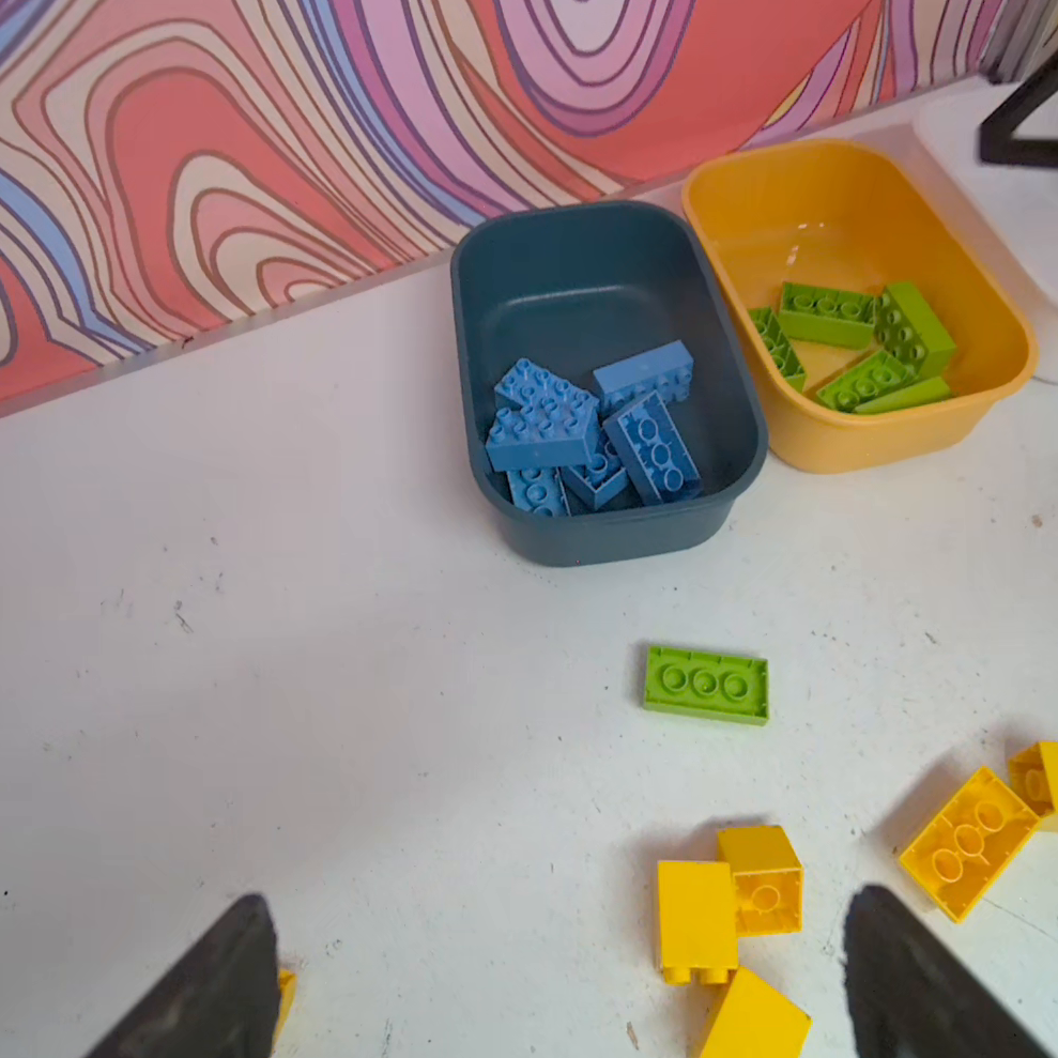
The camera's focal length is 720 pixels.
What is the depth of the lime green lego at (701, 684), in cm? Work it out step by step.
True span ≈ 6.4 cm
Opposite edges: (646, 677), (768, 693)
Apparent span = √((768 - 646)² + (693 - 677)²) = 123 px
Distance = focal length × true span / apparent span = 720 × 6.4 / 123 = 37.5 cm
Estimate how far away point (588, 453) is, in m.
0.426
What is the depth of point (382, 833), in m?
0.354
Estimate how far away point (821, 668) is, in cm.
39.2
